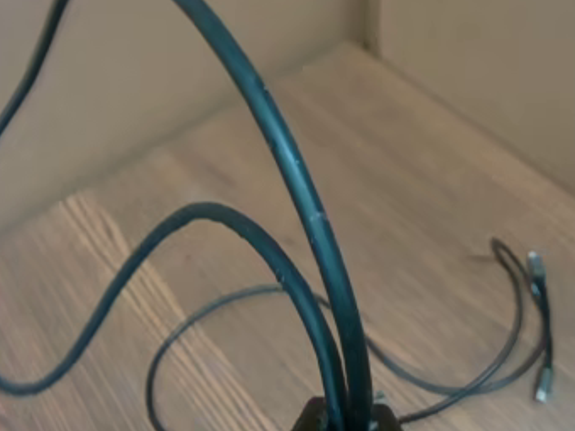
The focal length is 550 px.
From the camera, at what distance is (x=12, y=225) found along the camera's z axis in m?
0.61

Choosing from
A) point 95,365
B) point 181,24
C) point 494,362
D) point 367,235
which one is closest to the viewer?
point 494,362

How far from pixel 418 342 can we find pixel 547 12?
32.0 cm

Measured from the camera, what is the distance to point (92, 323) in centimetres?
51.0

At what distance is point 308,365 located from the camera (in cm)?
46.9

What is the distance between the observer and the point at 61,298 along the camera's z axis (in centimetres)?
54.3

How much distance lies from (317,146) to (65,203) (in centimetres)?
27.6

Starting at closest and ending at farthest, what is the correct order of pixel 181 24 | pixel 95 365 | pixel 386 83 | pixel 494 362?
pixel 494 362, pixel 95 365, pixel 181 24, pixel 386 83

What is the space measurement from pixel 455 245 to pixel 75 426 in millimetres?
370

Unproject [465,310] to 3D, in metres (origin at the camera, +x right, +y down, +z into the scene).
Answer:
(0.162, 0.086, 0.480)

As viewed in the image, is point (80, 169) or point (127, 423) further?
point (80, 169)

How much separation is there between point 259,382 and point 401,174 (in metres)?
0.27

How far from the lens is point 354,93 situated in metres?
0.68

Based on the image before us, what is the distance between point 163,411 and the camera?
1.514ft

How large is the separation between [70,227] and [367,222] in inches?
12.02

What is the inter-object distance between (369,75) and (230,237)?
0.29 metres

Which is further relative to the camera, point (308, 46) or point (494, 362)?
point (308, 46)

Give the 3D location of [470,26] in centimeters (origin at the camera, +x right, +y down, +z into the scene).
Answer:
(19.3, -19.8, 56.2)

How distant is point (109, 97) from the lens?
1.949 feet

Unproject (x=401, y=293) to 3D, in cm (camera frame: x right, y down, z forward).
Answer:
(10.7, 7.2, 50.0)

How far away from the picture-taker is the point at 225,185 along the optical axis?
607mm

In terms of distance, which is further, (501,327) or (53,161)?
(53,161)

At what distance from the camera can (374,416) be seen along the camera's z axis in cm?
8.4
